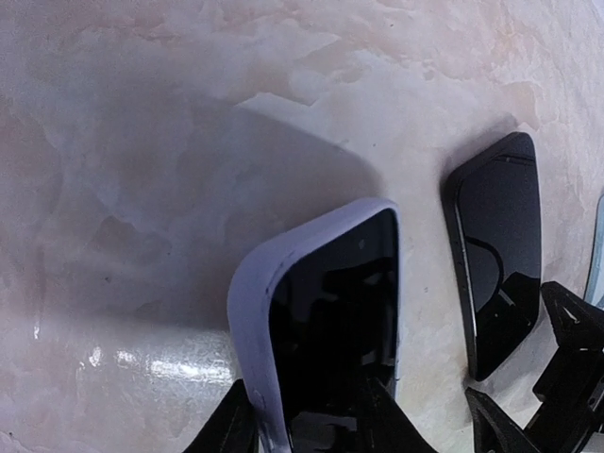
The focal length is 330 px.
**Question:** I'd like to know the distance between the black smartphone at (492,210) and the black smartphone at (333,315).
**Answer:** Approx. 98 millimeters.

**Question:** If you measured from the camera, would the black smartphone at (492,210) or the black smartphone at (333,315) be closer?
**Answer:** The black smartphone at (333,315).

